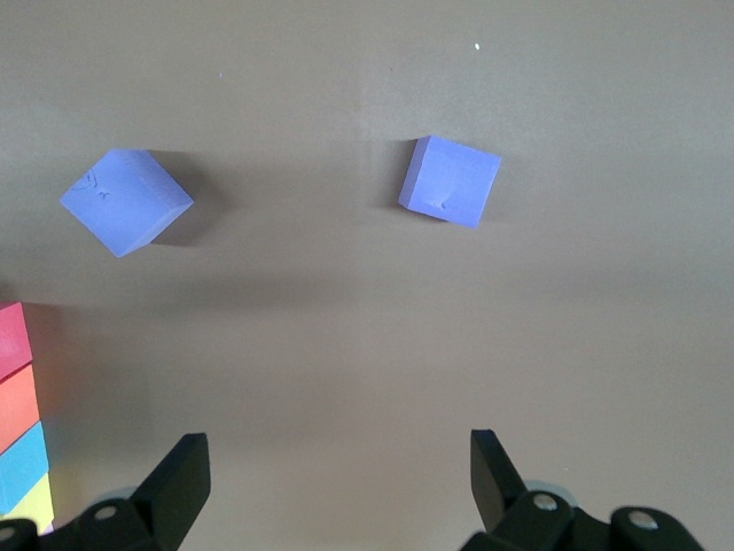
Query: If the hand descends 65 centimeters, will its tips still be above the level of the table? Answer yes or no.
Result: No.
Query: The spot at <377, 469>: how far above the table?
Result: Its height is 0 centimeters.
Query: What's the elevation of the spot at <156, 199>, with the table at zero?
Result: Its height is 6 centimeters.
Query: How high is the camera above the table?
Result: It's 41 centimeters up.
